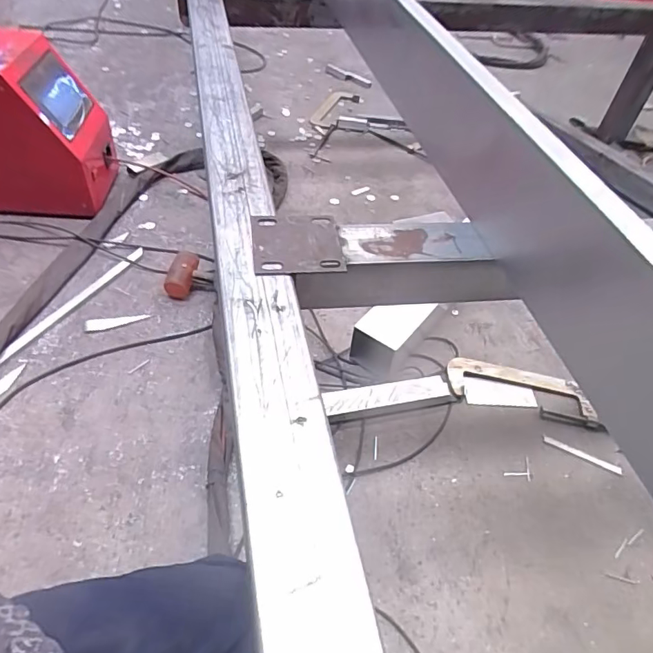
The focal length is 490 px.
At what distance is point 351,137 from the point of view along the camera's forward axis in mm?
1888

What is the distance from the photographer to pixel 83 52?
227.7cm

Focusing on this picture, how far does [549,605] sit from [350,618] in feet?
2.03

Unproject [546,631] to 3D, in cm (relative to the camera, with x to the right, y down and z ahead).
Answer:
(34.1, 47.4, 76.4)

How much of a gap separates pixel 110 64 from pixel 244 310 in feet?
6.88

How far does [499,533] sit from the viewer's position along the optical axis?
0.86 metres

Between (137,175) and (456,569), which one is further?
(137,175)

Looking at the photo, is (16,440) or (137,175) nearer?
(16,440)

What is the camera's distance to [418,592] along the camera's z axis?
0.78 metres

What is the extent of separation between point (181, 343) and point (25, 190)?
2.105 feet

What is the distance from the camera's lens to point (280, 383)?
18.38 inches

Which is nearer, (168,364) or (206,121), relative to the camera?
(206,121)

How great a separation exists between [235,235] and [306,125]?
4.821 ft

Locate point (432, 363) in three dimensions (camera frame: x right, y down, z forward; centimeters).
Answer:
(23.9, 8.3, 111.1)

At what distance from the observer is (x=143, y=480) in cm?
86.0

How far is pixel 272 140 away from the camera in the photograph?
185.6 centimetres

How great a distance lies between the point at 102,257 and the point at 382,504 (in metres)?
0.91

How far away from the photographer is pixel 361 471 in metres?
0.91

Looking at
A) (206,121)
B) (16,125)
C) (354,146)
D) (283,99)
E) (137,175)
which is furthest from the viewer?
(283,99)

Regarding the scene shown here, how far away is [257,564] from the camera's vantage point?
0.36m

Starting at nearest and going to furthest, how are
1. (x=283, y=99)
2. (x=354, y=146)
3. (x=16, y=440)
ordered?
(x=16, y=440)
(x=354, y=146)
(x=283, y=99)

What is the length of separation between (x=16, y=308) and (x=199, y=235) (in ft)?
1.54

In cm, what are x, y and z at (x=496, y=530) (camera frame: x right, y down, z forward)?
(30.1, 36.0, 86.9)
